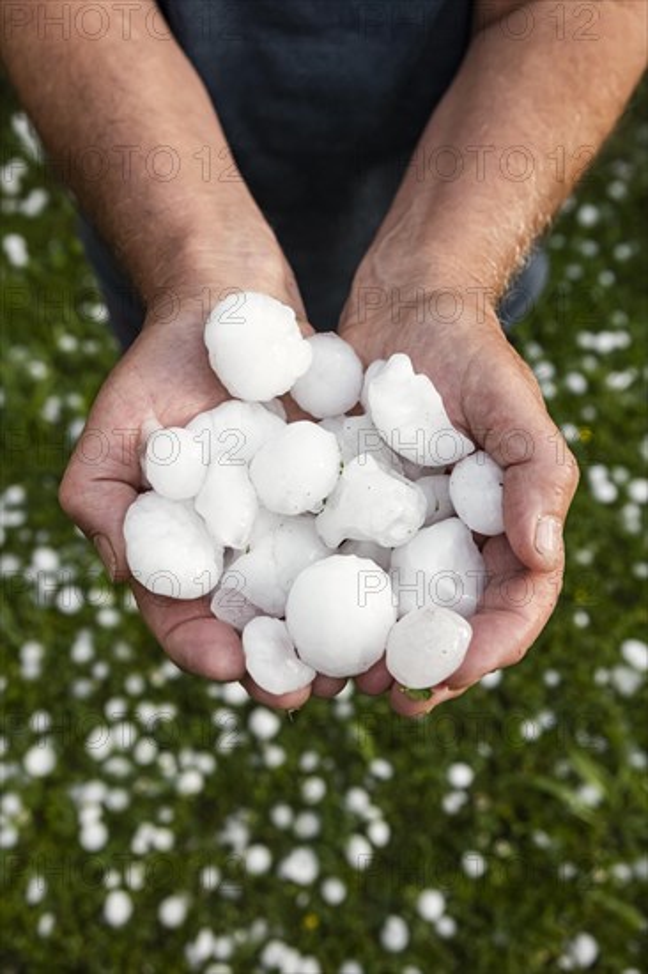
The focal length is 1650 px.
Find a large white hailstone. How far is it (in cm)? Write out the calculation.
Position in the image: (340, 615)
Opposite edges: (331, 675), (349, 555)
Size in the image = √((349 - 331)² + (675 - 555)²) = 121 px
Real size ≈ 4.7 cm
Distance = focal length × real size / size in the image = 1650 × 4.7 / 121 = 64.1 cm
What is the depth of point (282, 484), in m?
0.657
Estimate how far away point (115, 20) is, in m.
0.728
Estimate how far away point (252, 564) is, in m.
0.664
